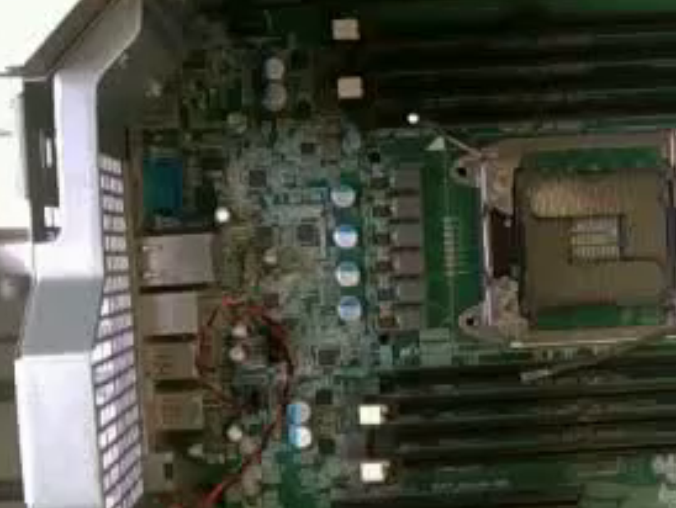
### In terms of depth, which comes first from the camera: the spot at pixel (462, 33) or the spot at pixel (77, 124)?
the spot at pixel (77, 124)

### From where this photo was taken, how far away is the spot at pixel (270, 284) (metres)?
0.360 metres

### Depth of the spot at pixel (260, 55) from the viewer (metres)?
0.360 metres

### Find which of the spot at pixel (38, 228) and the spot at pixel (465, 381) lies farther from the camera.
the spot at pixel (465, 381)

### is the spot at pixel (270, 233) further away than 0.8 metres from cam
no

### Estimate, in the real 3D scene, the distance from the spot at pixel (465, 381) to the spot at pixel (270, 233). Measure in metres.
0.090 metres

